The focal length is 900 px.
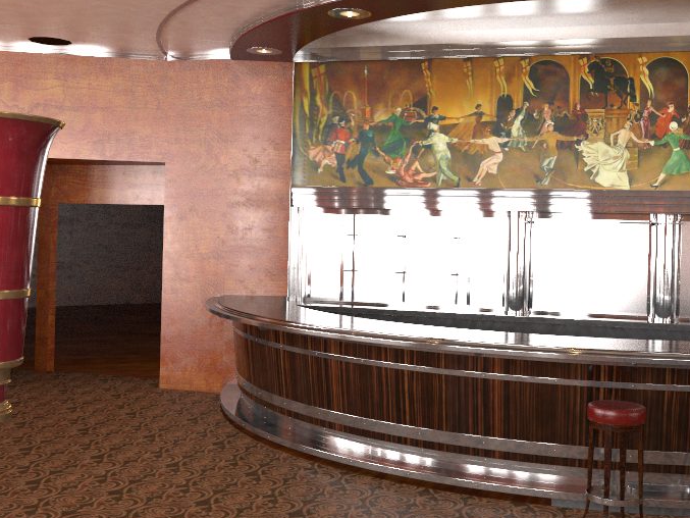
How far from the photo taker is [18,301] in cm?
228

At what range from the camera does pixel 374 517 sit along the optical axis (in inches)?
221

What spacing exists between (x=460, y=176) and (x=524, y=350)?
142 inches

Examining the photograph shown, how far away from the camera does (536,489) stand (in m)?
5.93

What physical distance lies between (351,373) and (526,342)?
56.3 inches

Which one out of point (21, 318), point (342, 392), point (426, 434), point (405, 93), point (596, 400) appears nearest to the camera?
point (21, 318)

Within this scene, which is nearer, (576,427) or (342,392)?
(576,427)

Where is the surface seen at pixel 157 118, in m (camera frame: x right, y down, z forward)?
(-2.03, -1.52, 9.86)

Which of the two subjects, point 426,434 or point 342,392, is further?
point 342,392

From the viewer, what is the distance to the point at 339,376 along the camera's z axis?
6.89 metres

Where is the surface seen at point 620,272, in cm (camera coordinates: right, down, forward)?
(272, 14, 884)

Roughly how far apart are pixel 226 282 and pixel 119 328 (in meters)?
6.85

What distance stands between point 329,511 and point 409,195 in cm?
426

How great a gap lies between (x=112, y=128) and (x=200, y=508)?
5247 mm

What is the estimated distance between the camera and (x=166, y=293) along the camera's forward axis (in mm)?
9916

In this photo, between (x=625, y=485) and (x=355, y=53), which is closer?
(x=625, y=485)

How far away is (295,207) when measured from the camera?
9813mm

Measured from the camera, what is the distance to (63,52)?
382 inches

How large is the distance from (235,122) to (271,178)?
0.70 m

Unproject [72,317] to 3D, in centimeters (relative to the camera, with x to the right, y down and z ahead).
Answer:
(-522, 112, 1765)

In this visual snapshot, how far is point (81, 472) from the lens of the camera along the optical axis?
21.5 feet

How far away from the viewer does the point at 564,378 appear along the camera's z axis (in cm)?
595

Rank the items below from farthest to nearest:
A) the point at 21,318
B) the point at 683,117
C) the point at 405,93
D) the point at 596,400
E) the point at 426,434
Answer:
the point at 405,93 → the point at 683,117 → the point at 426,434 → the point at 596,400 → the point at 21,318
